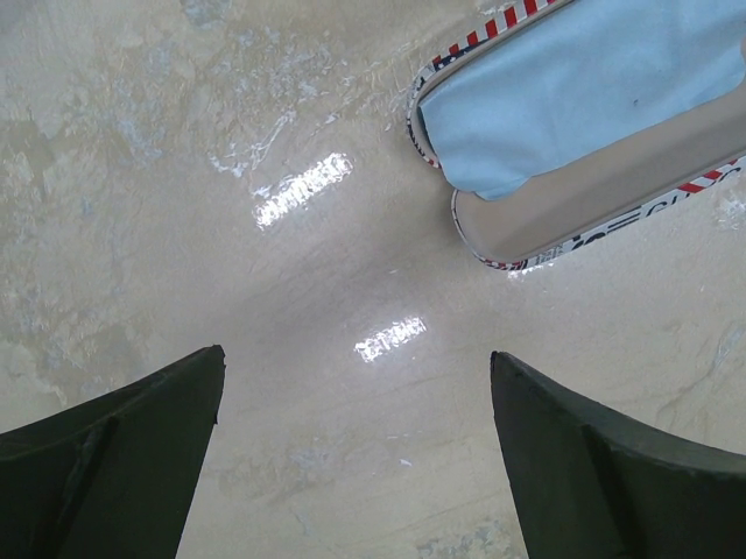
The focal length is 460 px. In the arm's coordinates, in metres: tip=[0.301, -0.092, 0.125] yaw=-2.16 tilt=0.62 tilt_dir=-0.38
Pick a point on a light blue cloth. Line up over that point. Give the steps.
Light blue cloth: pixel (602, 70)
Going straight down, the gripper lands at: (392, 279)
Offset right in the image ≈ 0.093 m
Offset up in the image ≈ 0.103 m
Image right, in the arm's axes = (cos(yaw), sin(yaw)) = (cos(-2.16), sin(-2.16)) = (-0.556, -0.831)
Image up, in the arm's axes = (-sin(yaw), cos(yaw)) = (0.831, -0.556)
Move = offset right × image right + offset up × image up = 0.093 × (-0.556, -0.831) + 0.103 × (0.831, -0.556) = (0.034, -0.135) m
Goal = tip + move = (0.301, -0.092) + (0.034, -0.135) = (0.335, -0.227) m
Length of the move = √(0.034² + (-0.135)²) = 0.139 m
Already lined up (within 0.02 m)? 0.139 ≥ 0.02, so no
